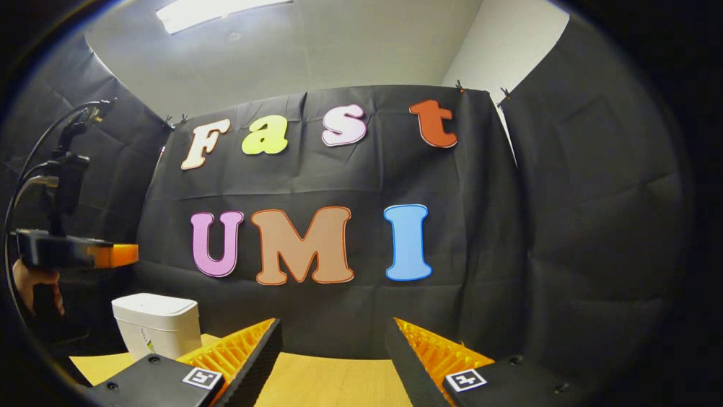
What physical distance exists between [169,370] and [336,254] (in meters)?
0.722

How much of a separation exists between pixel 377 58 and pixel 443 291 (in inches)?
85.06

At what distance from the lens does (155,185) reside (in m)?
0.981

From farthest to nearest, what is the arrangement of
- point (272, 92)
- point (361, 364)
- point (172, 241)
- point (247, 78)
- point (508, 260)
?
point (272, 92), point (247, 78), point (172, 241), point (508, 260), point (361, 364)

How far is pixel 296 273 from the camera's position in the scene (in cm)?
73.7

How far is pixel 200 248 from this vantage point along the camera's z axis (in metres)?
0.785

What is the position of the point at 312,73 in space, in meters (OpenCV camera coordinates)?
(-0.409, -1.413, 1.912)

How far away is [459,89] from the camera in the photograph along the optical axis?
3.554 ft

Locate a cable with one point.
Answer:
[23,169]

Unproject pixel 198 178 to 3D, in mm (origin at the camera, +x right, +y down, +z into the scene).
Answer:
(-770, -168, 949)

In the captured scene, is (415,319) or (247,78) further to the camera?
(247,78)

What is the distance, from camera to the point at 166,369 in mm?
43

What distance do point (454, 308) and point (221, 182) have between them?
1.083 m

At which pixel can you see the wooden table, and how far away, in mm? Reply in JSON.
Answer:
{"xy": [339, 397], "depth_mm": 404}

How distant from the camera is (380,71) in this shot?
6.465ft

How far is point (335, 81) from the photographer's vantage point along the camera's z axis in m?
2.038

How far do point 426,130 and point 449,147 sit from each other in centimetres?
12.5

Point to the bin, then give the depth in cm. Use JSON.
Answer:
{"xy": [154, 324], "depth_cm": 27.7}

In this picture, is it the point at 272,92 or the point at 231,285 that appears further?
the point at 272,92

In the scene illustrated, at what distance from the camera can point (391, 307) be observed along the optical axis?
693mm
